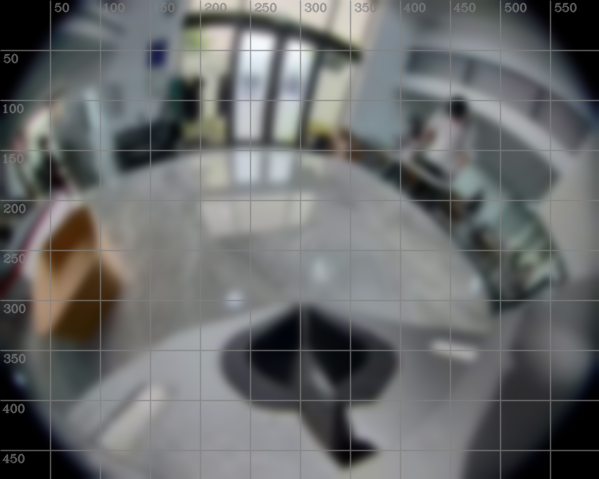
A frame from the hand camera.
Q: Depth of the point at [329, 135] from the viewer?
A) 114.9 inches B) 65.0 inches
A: A
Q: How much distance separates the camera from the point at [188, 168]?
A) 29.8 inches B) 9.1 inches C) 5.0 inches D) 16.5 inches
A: B
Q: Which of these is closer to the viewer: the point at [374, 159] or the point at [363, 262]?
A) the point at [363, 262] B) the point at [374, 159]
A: A
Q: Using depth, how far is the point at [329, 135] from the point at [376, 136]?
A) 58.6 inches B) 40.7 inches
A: A
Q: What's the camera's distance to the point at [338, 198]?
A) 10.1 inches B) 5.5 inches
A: A
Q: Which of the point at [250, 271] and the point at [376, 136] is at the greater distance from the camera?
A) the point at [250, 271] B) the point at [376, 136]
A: B
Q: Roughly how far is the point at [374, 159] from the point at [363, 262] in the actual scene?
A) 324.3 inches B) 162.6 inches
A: B
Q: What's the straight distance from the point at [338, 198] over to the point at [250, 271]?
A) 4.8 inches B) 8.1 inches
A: B
